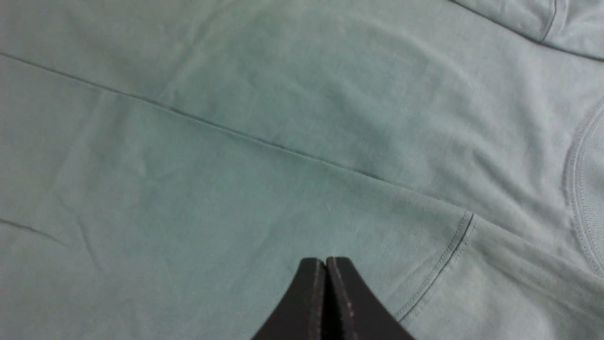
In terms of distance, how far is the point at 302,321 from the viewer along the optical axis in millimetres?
82

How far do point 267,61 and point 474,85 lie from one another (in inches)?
5.43

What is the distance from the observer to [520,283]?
9.32 inches

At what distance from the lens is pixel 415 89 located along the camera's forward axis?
0.281 metres

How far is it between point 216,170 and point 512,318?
19.1 centimetres

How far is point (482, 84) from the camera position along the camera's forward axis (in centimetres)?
28.2

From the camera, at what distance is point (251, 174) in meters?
0.268

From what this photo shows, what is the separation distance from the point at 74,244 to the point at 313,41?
196 millimetres

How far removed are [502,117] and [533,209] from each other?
0.200 feet

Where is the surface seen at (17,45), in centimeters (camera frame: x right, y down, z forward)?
(-21.2, -9.3, 32.7)

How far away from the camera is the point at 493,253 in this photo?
24.4 centimetres

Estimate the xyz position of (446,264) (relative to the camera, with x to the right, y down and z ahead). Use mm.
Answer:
(82, 54, 243)

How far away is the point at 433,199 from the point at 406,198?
1.6 cm

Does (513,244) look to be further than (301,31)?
No

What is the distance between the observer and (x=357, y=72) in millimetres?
286

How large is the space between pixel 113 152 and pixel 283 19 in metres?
0.143

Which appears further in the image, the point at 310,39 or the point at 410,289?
the point at 310,39

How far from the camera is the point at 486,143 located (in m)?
0.267

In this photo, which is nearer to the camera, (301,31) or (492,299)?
(492,299)

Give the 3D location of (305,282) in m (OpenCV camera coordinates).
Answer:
(0.001, 0.026, 0.098)

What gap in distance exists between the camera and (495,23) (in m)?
0.297
